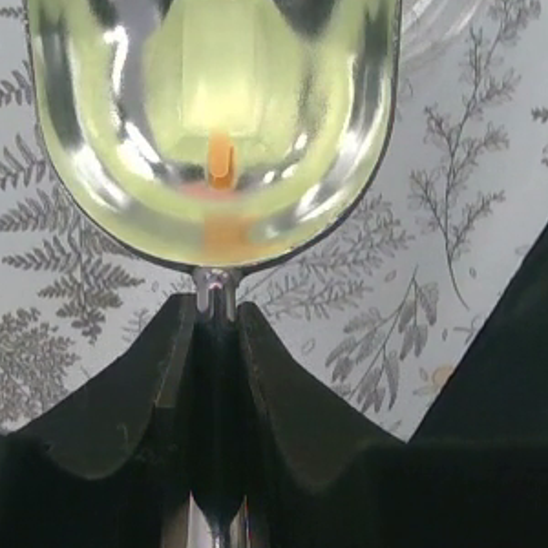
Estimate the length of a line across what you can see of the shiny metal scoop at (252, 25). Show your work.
Physical size: about 5.7 cm
Edges: (30, 25), (399, 25)
Apparent size = 399 - 30 = 369 px
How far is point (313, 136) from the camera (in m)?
0.11
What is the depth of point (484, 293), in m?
0.30
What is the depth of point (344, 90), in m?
0.11
